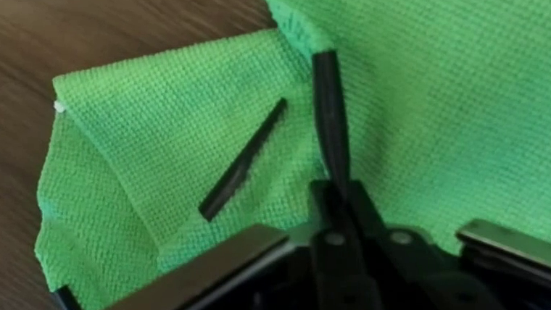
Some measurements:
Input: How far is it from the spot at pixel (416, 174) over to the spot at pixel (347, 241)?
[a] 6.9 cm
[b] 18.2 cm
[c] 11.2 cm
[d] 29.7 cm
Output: [a] 6.9 cm
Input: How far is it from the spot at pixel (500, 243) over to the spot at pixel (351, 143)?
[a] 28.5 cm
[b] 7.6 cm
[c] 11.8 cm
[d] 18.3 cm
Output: [b] 7.6 cm
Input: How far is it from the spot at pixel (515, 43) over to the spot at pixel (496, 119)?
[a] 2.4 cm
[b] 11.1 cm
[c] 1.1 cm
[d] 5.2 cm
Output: [a] 2.4 cm
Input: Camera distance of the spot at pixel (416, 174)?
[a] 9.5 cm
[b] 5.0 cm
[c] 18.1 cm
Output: [c] 18.1 cm
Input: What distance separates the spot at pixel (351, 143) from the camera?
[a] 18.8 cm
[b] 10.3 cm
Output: [a] 18.8 cm
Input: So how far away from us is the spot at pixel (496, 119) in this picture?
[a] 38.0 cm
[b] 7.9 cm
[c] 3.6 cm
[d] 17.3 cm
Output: [d] 17.3 cm
